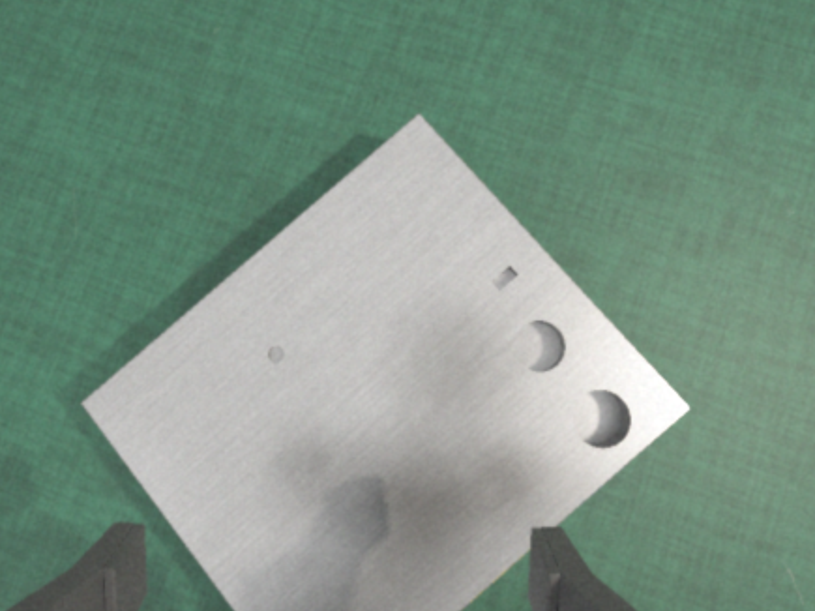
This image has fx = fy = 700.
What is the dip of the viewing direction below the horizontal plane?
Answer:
84 degrees
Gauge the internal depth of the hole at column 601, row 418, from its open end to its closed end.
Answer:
1.4 cm
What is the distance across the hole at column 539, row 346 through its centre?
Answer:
1.7 cm
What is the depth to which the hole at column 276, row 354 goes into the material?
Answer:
0.3 cm
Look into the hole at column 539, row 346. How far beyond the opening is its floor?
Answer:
1.1 cm
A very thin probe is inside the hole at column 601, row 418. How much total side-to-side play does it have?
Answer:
1.9 cm
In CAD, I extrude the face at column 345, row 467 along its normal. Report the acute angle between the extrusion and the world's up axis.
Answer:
0 degrees
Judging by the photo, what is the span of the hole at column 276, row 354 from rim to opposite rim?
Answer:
0.6 cm
